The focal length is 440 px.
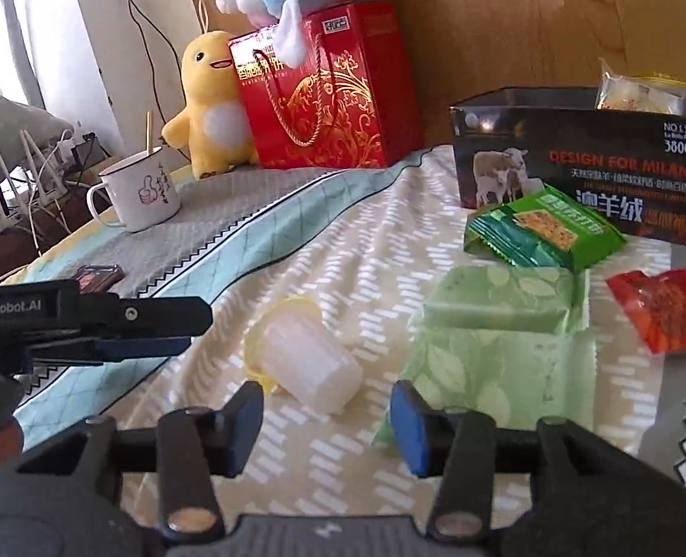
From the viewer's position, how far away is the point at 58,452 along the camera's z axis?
0.218 feet

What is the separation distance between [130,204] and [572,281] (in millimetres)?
484

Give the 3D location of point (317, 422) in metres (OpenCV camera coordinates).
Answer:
(-0.011, 0.065, 0.195)

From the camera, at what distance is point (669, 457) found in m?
0.116

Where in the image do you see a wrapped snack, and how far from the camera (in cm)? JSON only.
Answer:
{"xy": [639, 90], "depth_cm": 28.3}

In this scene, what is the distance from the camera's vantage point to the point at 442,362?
0.584 feet

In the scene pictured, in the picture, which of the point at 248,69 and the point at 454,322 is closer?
the point at 454,322

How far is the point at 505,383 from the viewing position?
161mm

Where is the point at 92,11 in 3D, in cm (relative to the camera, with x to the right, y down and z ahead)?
(-47.4, -51.9, 65.7)

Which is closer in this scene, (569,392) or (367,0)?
(569,392)

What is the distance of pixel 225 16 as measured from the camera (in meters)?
0.631

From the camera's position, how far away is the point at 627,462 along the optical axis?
6.6cm

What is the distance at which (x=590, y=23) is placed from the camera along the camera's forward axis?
367 millimetres

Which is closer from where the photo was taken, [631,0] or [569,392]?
[569,392]

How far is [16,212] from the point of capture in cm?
71.2

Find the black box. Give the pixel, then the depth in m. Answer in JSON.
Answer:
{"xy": [584, 163], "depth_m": 0.262}

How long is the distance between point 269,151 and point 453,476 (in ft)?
1.897

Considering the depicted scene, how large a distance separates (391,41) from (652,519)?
536 millimetres

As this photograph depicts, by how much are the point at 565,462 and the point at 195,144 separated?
2.133 ft
